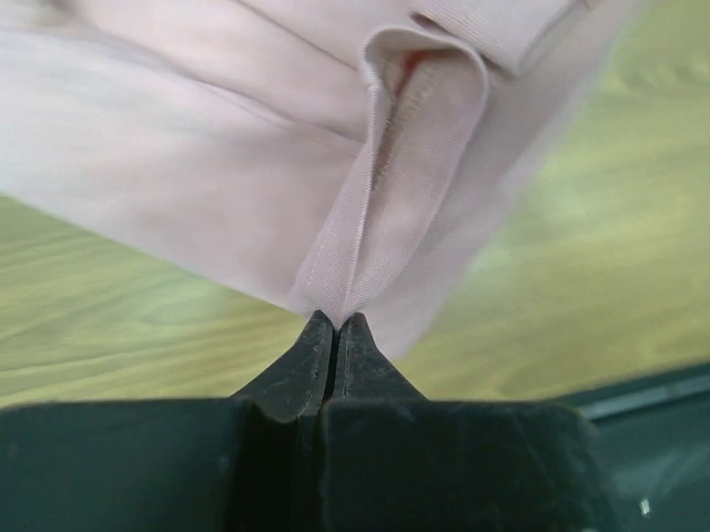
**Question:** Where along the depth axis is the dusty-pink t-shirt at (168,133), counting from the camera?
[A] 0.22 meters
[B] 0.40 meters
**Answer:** A

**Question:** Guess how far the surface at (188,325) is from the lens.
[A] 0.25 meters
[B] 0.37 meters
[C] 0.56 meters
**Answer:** A

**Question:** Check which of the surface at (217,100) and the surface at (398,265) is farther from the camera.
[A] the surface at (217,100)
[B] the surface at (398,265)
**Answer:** A

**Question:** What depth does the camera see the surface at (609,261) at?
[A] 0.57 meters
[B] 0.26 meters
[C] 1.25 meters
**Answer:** B

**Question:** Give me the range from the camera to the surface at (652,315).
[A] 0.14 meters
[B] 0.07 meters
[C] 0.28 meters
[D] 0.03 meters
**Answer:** C

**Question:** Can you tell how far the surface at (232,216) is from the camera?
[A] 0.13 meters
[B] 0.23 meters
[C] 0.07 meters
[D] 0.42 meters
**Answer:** B

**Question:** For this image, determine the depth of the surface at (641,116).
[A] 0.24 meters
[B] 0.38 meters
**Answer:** A

